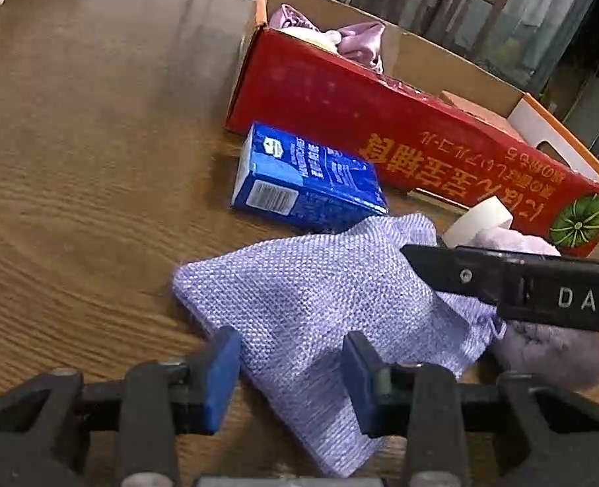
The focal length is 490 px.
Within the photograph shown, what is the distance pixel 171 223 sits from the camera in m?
0.217

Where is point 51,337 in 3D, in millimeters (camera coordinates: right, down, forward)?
(-82, 32, 148)

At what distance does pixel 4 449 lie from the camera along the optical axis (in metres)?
0.062

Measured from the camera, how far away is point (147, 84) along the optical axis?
1.013ft

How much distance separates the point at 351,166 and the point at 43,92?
0.612ft

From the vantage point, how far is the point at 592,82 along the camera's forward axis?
2732 millimetres

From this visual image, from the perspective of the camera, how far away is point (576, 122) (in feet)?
8.953

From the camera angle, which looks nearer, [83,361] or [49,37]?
[83,361]

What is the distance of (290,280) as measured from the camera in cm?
16.9

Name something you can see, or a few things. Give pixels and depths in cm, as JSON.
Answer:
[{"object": "lilac woven pouch", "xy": [321, 308], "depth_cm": 16.3}]

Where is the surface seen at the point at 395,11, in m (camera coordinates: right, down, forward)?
(0.288, -0.682, 1.328)

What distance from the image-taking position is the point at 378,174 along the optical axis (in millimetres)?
323

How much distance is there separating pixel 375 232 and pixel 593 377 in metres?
0.131

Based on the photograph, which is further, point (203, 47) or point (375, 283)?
point (203, 47)

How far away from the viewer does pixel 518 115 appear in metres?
0.519

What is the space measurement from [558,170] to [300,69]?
198 millimetres

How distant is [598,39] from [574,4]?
3.279 ft
